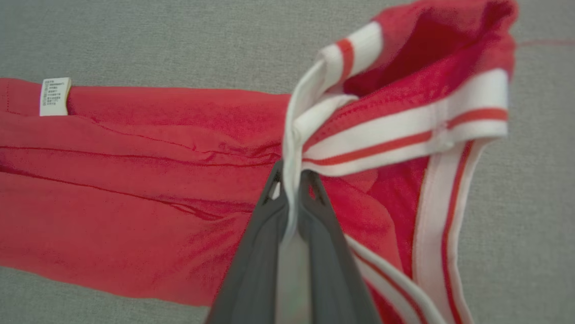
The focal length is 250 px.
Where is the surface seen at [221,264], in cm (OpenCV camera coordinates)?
(-4.4, 6.8, 16.9)

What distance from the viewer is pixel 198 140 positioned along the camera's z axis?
18.1cm

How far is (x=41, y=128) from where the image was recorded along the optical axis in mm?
184

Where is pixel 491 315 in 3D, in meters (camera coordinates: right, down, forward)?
(0.139, 0.105, 0.160)

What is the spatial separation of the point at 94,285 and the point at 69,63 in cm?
19.0

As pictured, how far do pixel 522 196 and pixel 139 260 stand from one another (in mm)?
279

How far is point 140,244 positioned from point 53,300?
82 millimetres

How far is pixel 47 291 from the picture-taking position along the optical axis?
0.180 meters

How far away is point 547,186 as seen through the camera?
0.174m

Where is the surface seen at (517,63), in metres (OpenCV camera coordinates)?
(0.200, -0.085, 0.198)

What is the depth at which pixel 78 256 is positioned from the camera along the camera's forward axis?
175 millimetres

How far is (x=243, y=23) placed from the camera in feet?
0.717

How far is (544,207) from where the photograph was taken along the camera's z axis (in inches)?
6.75

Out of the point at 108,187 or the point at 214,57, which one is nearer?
the point at 108,187

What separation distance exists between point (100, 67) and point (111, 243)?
15.0 centimetres

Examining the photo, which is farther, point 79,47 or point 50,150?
point 79,47

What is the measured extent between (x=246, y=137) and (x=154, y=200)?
8.0cm

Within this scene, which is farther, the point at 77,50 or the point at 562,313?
the point at 77,50

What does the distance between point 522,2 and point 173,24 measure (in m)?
0.337

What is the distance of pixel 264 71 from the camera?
0.203 meters

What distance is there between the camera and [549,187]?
0.174 meters
